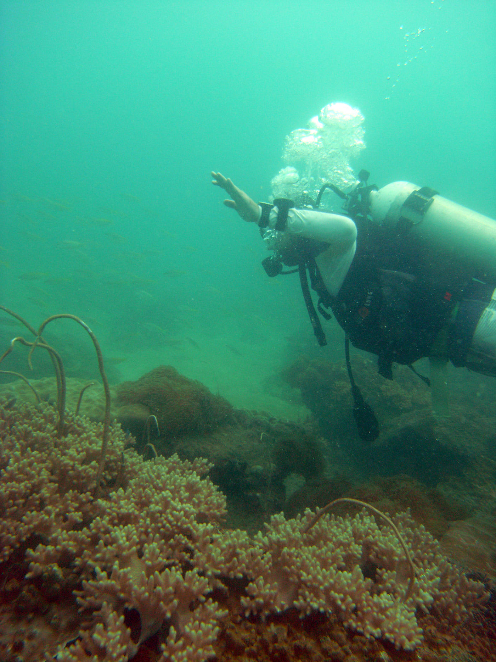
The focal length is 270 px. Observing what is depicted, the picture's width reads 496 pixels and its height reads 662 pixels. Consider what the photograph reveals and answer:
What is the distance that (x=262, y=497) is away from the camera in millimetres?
3094

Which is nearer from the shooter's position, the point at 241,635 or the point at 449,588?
the point at 241,635

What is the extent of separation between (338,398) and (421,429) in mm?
2618

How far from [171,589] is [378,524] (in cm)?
171

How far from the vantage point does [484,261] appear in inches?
120

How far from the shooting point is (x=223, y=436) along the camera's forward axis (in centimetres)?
389

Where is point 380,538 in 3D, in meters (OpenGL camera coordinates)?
(0.86, -1.36, -1.78)

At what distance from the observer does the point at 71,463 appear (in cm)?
187

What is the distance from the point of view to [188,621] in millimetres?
1282

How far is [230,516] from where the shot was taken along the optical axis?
2.84 m

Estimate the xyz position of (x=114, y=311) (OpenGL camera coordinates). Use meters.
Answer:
(-11.83, 1.73, -24.27)

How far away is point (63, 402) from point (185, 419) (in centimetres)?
179

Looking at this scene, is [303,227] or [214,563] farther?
[303,227]

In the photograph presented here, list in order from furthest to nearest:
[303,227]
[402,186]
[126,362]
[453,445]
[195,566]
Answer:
1. [126,362]
2. [453,445]
3. [402,186]
4. [303,227]
5. [195,566]

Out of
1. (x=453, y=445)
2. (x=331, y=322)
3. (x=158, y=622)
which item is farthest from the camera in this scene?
(x=331, y=322)

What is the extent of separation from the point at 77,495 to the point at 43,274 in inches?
739

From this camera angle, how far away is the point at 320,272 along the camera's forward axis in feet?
10.8

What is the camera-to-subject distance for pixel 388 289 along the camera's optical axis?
3020 mm

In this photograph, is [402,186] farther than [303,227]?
Yes

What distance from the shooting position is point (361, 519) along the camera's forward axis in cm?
214

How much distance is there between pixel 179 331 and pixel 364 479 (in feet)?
66.8

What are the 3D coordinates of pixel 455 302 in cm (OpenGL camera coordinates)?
(228, 31, -299)

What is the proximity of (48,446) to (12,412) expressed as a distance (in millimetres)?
538
